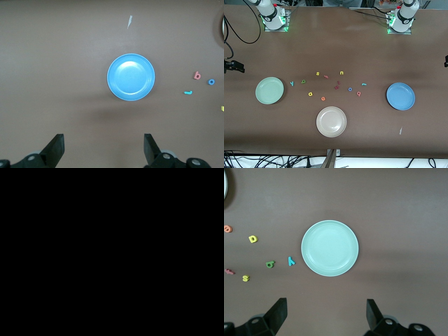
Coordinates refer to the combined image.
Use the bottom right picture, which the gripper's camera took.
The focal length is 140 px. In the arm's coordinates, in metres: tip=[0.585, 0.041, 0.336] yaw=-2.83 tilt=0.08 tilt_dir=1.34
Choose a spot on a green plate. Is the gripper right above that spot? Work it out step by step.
Green plate: at (329, 247)
Going straight down, the gripper lands at: (336, 252)
Gap right in the image ≈ -0.025 m
Gap up in the image ≈ 0.017 m
Image right, in the arm's axes = (cos(yaw), sin(yaw)) = (cos(-2.83), sin(-2.83)) = (-0.952, -0.307)
Image up, in the arm's axes = (-sin(yaw), cos(yaw)) = (0.307, -0.952)
Move = gap right × image right + gap up × image up = -0.025 × (-0.952, -0.307) + 0.017 × (0.307, -0.952) = (0.029, -0.009) m
Target = tip + move = (0.585, 0.041) + (0.029, -0.009) = (0.614, 0.032) m
Length of the move = √(0.029² + (-0.009)²) = 0.030 m
Lined up (within 0.02 m)? 0.030 ≥ 0.02, so no
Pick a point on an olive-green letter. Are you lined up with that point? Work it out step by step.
Olive-green letter: at (270, 264)
Going straight down, the gripper lands at: (336, 252)
Gap right in the image ≈ -0.254 m
Gap up in the image ≈ -0.046 m
Image right, in the arm's axes = (cos(yaw), sin(yaw)) = (cos(-2.83), sin(-2.83)) = (-0.952, -0.307)
Image up, in the arm's axes = (-sin(yaw), cos(yaw)) = (0.307, -0.952)
Move = gap right × image right + gap up × image up = -0.254 × (-0.952, -0.307) + (-0.046) × (0.307, -0.952) = (0.228, 0.122) m
Target = tip + move = (0.585, 0.041) + (0.228, 0.122) = (0.813, 0.163) m
Length of the move = √(0.228² + 0.122²) = 0.259 m
Lined up (within 0.02 m)? 0.259 ≥ 0.02, so no
